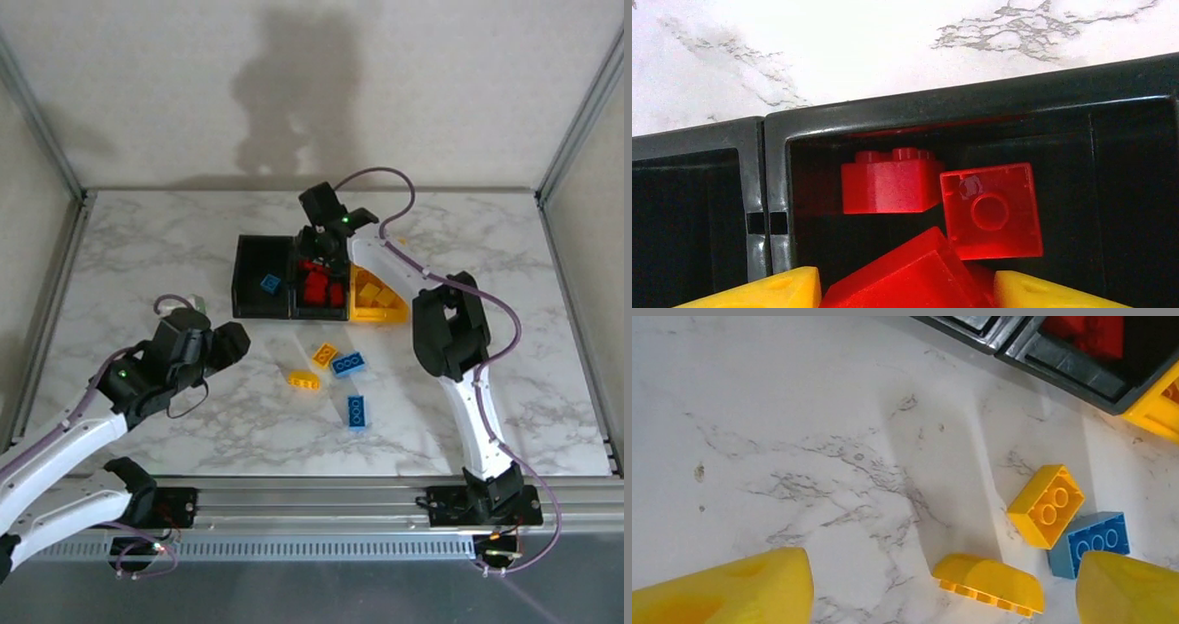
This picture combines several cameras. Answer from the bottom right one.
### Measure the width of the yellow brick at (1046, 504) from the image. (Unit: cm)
3.8 cm

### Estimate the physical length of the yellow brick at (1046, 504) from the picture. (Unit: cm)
5.3 cm

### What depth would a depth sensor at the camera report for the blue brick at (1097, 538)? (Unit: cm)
31.5 cm

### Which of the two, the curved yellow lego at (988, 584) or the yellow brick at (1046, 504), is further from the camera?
The yellow brick

